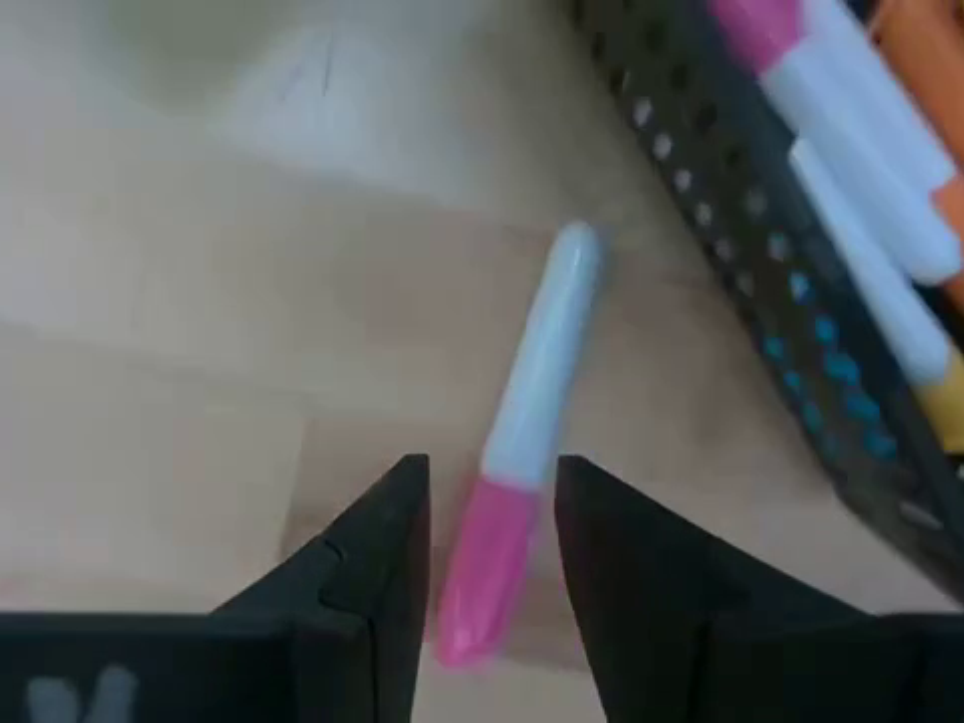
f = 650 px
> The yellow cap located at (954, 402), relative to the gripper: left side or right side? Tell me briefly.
Easy: right.
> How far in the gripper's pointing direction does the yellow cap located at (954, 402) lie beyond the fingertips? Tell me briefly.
1.1 cm from the fingertips.
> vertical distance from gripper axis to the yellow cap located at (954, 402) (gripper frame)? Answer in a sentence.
It's 0.9 cm up.
